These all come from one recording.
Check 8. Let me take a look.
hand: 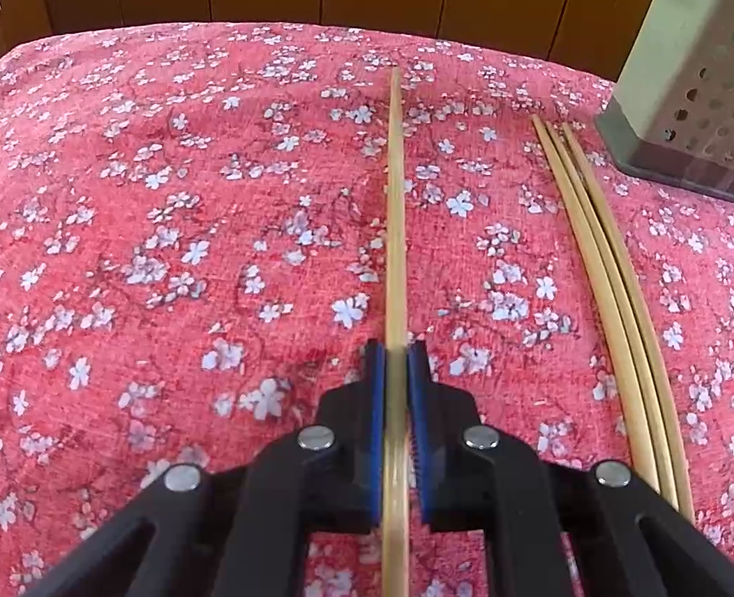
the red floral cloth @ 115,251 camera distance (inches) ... 5.6
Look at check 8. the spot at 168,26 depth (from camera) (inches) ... 10.0
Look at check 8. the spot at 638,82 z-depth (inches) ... 6.9
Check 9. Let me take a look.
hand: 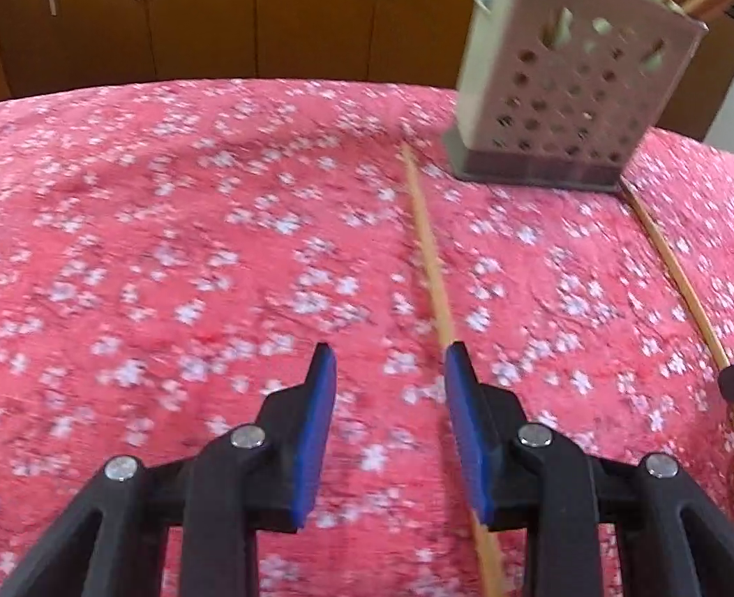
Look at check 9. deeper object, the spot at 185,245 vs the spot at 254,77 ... spot at 254,77
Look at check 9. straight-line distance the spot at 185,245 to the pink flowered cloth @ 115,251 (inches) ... 1.6
